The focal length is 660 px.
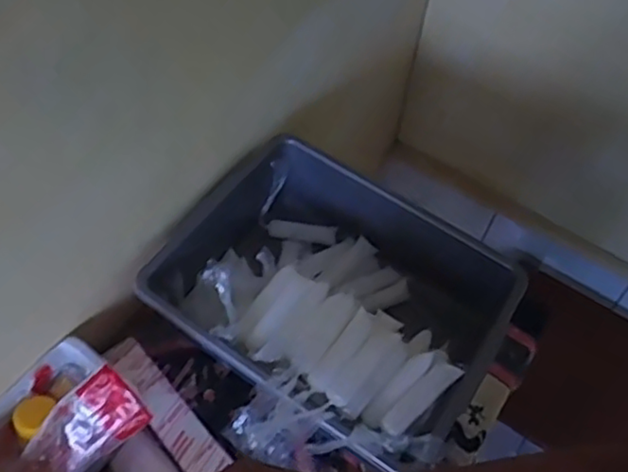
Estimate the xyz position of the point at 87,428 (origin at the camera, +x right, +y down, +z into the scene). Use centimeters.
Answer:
(-22.3, 18.9, 66.4)

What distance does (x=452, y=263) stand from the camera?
0.847 meters

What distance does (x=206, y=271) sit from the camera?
2.533 feet

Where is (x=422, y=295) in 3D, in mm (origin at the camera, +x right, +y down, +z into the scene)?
(151, 82, 914)

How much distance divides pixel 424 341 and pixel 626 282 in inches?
27.50

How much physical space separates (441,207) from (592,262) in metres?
0.315

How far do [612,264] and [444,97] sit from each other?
1.564 feet

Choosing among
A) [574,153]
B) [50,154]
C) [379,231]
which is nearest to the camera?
[50,154]

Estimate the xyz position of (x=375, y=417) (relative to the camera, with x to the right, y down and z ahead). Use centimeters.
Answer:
(6.5, 19.0, 70.0)

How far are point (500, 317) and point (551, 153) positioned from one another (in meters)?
0.543

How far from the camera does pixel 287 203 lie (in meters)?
0.951

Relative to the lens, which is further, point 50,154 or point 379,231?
point 379,231

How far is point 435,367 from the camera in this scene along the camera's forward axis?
0.729 m

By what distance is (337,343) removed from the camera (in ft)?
2.375

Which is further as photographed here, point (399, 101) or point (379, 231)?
point (399, 101)

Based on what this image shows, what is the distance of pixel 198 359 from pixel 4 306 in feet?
0.852

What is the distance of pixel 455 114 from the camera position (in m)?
1.358

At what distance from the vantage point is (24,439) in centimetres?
71.5

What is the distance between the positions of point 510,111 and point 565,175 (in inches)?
6.60

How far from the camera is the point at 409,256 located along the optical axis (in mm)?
888

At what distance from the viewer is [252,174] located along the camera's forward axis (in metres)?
0.901

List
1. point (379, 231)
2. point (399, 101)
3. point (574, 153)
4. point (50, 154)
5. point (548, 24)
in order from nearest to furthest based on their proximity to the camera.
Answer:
point (50, 154) < point (379, 231) < point (548, 24) < point (574, 153) < point (399, 101)

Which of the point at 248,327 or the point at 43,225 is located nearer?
the point at 43,225
